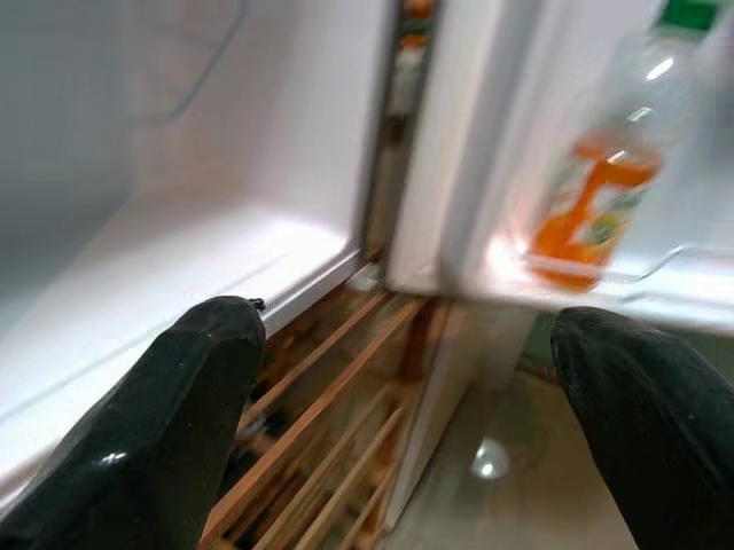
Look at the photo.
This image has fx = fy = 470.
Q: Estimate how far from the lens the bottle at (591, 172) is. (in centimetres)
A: I'd estimate 28.7 centimetres.
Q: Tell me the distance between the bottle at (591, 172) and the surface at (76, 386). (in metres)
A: Close to 0.311 metres.
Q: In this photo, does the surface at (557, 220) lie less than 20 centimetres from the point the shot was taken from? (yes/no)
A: no
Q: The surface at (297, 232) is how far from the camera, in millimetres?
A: That's 380 millimetres.
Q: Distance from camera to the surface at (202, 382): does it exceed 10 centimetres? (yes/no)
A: no
